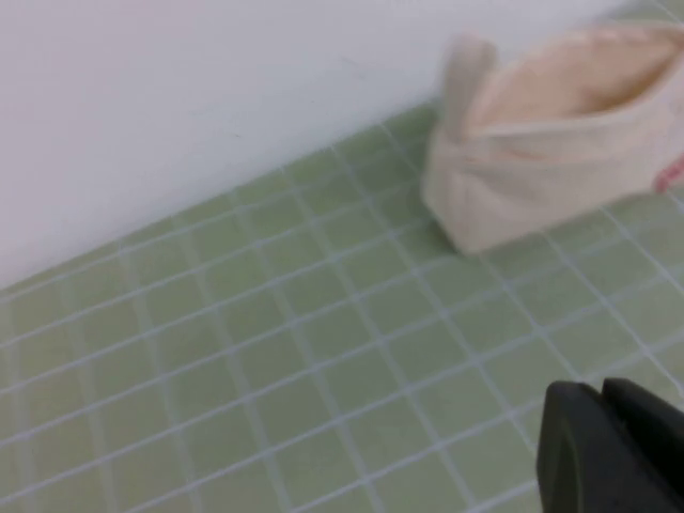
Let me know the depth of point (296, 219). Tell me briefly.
I'd estimate 534 mm.
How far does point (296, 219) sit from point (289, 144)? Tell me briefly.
Roughly 72 mm in a straight line.
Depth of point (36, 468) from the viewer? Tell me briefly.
430 mm or so.
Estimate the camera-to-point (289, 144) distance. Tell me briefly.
Maybe 561 mm.
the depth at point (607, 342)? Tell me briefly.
Estimated at 425 mm.
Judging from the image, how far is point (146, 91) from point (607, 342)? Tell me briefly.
They're about 361 mm apart.
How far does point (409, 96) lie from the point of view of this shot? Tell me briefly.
581 mm.
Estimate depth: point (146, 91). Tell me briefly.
464 mm or so.
